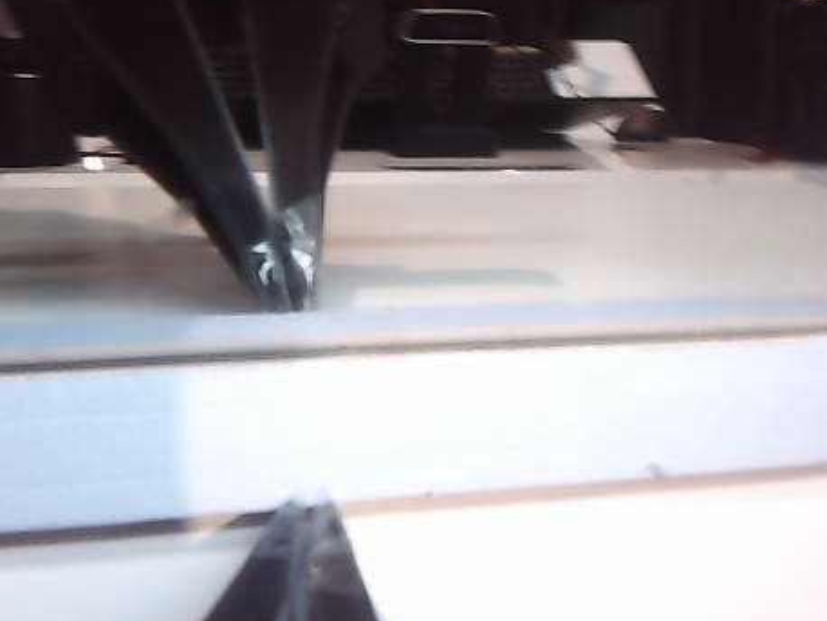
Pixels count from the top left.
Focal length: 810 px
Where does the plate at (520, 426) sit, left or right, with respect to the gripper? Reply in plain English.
Right, judging by the image.
